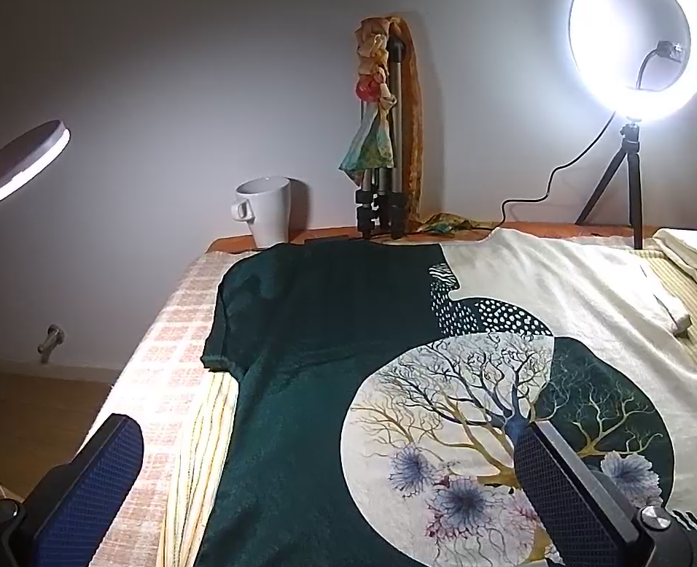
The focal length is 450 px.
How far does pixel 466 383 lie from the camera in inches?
15.47

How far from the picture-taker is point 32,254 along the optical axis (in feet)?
2.60

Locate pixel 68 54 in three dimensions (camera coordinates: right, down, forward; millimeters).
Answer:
(-482, -404, 597)

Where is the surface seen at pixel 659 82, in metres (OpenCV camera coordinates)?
(0.508, -0.322, 0.544)

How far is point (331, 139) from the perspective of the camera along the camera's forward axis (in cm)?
67.7

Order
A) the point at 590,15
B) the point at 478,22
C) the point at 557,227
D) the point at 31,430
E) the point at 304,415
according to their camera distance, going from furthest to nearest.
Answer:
the point at 31,430
the point at 557,227
the point at 478,22
the point at 590,15
the point at 304,415

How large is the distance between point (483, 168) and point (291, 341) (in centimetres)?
43.9

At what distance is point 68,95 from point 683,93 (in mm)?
1041

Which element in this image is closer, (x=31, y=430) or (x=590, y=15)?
(x=590, y=15)

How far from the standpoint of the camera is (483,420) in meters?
0.35

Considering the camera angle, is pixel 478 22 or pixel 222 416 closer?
pixel 222 416

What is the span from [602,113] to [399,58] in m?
0.36

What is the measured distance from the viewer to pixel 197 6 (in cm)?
57.1

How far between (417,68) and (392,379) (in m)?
0.44

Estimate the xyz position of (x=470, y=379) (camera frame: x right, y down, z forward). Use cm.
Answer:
(11.3, 8.7, 39.7)

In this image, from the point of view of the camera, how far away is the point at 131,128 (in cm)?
66.7

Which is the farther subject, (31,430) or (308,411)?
(31,430)

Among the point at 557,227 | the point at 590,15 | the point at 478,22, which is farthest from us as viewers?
the point at 557,227

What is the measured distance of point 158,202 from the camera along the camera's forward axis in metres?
0.73

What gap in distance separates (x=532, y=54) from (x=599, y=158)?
8.40 inches

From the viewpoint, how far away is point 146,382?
0.43 meters

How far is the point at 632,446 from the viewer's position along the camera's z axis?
0.30 metres

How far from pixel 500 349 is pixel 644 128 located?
54.3 centimetres
